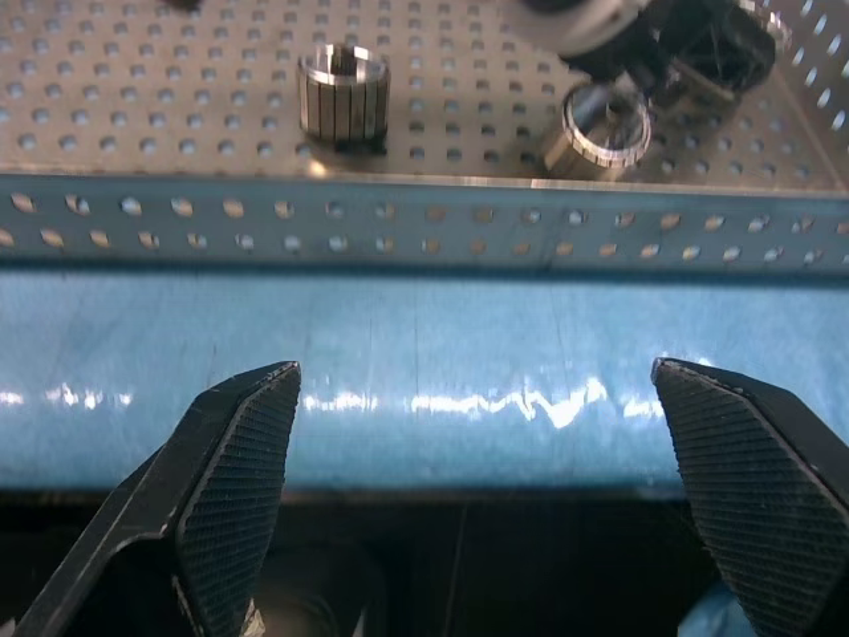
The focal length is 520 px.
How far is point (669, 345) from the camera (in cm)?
19.8
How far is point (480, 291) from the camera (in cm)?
20.3
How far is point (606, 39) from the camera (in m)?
0.185
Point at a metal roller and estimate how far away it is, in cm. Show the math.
Pixel: (342, 80)
Endpoints: (343, 45), (343, 142)
Apparent size = 142 - 45 = 97 px
Actual size ≈ 3.4 cm
Depth = focal length × actual size / apparent size = 520 × 3.4 / 97 = 18.2 cm
